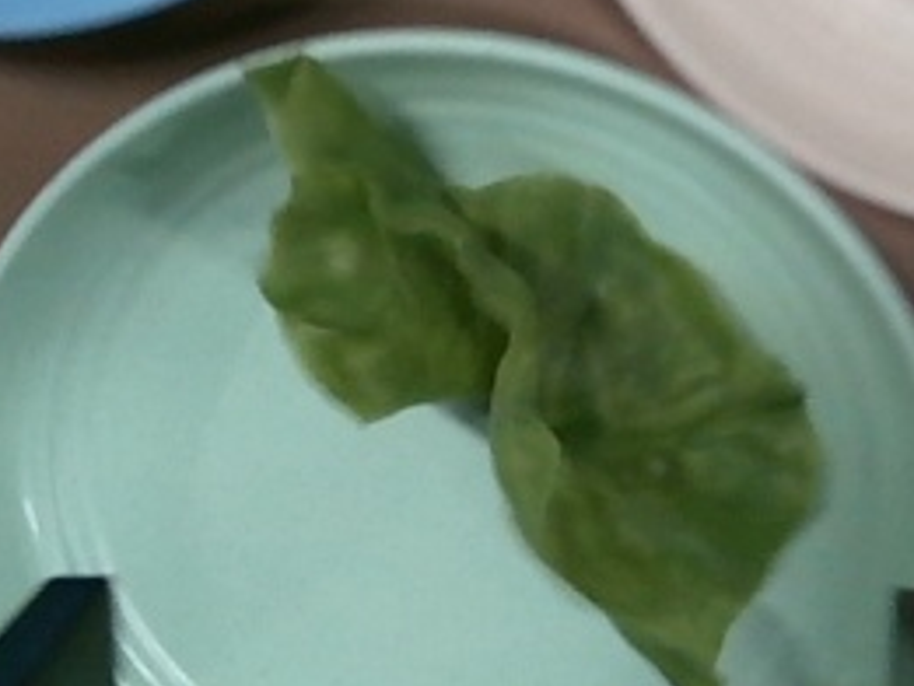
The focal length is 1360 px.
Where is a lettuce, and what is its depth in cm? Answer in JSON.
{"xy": [656, 453], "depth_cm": 23.5}
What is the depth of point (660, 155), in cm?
23.4
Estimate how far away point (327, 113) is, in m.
0.23
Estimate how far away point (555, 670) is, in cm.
26.4
